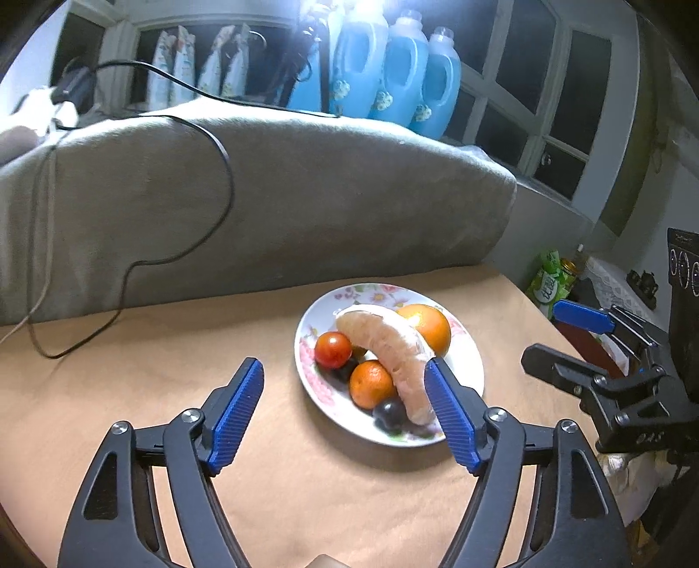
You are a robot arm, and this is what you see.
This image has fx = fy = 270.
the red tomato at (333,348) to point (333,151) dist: 172 millimetres
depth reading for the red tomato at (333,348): 204 millimetres
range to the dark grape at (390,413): 173 millimetres
